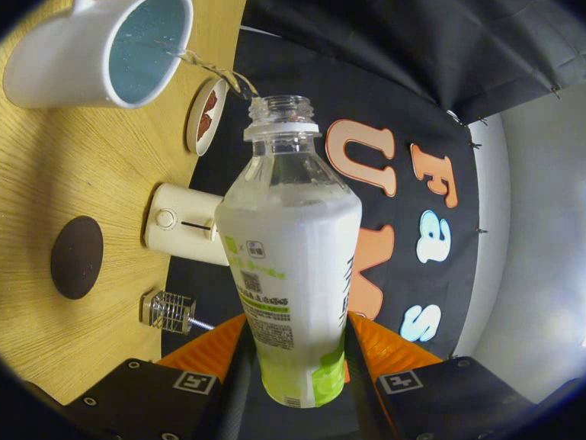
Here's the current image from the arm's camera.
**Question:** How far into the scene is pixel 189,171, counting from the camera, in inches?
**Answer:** 20.9 inches

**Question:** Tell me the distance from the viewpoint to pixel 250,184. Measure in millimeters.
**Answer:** 88 millimeters

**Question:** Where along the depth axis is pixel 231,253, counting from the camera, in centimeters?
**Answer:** 9.2 centimeters

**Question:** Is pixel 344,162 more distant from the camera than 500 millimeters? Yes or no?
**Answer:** Yes

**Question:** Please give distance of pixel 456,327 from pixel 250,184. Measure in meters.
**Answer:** 1.313 meters

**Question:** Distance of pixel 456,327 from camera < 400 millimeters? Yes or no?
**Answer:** No

